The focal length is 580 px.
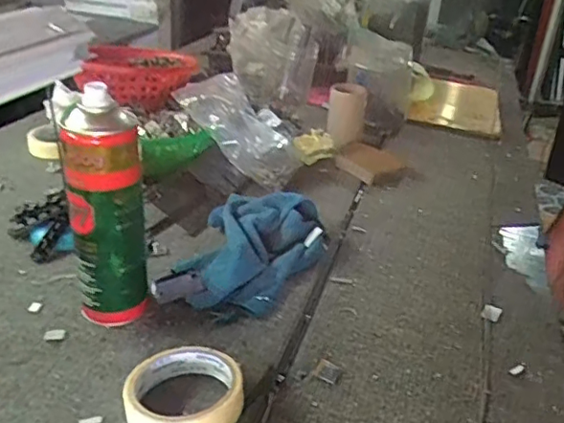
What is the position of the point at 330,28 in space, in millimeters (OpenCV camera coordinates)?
(101, -381, 1198)

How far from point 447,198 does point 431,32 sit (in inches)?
59.95

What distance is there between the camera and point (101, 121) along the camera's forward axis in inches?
18.52

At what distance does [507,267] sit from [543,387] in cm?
19.8

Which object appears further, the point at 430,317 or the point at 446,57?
the point at 446,57

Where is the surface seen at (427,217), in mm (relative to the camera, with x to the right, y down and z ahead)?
(200, 9, 792)

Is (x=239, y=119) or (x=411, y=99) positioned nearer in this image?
(x=239, y=119)

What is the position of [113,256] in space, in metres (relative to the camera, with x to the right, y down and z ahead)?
(-0.151, 0.040, 0.521)

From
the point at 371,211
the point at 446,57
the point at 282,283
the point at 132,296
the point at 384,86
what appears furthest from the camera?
the point at 446,57

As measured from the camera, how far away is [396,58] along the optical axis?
3.144 feet

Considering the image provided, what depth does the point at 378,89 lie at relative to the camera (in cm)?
105.9

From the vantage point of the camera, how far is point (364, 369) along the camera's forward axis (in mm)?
534

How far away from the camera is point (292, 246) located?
66.2cm

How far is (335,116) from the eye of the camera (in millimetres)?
982

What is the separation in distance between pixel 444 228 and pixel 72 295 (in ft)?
1.56

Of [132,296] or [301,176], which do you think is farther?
[301,176]

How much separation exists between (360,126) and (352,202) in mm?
211

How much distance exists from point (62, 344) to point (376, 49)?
68.5cm

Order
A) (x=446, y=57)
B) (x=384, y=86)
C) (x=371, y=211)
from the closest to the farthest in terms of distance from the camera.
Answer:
(x=371, y=211) < (x=384, y=86) < (x=446, y=57)

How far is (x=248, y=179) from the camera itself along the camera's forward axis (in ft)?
2.68

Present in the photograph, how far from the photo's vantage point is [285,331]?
0.57m

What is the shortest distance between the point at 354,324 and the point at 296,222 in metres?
0.15

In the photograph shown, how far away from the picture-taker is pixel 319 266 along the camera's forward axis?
652 mm
